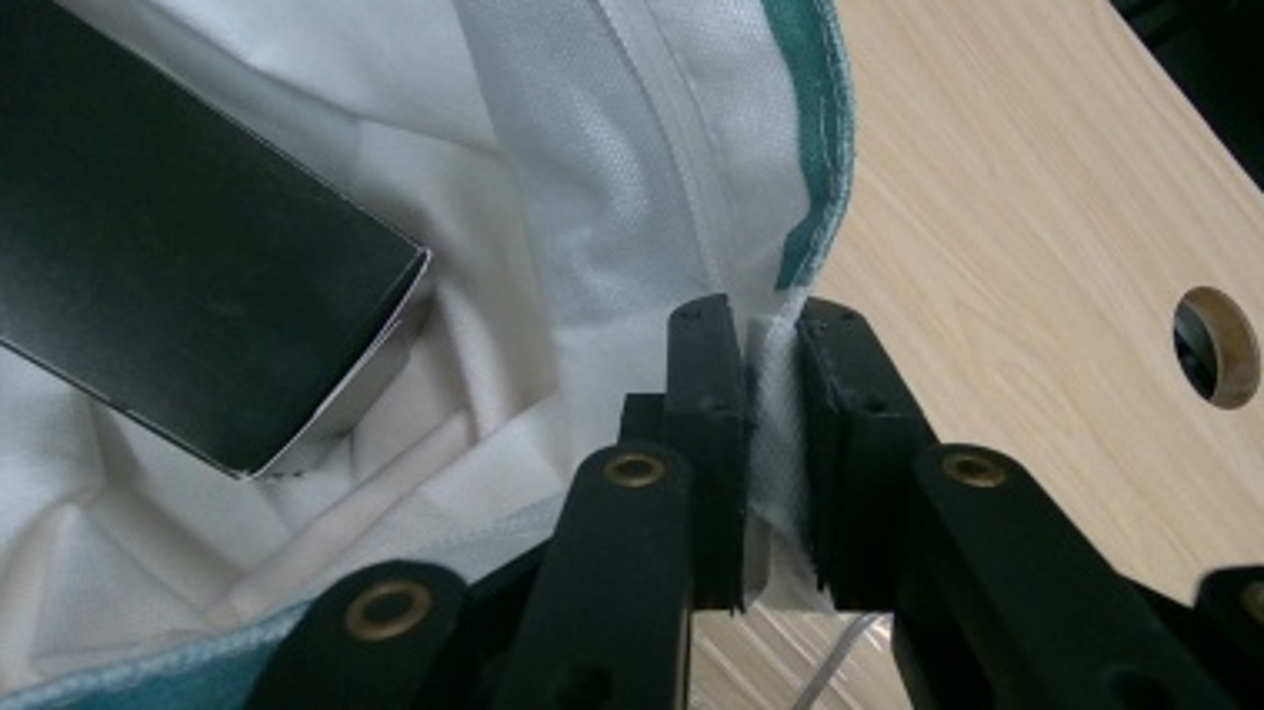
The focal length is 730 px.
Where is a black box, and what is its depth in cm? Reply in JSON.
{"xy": [208, 291], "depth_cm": 11.6}
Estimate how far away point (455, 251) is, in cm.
16.9
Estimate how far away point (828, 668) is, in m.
0.20
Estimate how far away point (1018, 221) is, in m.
0.27
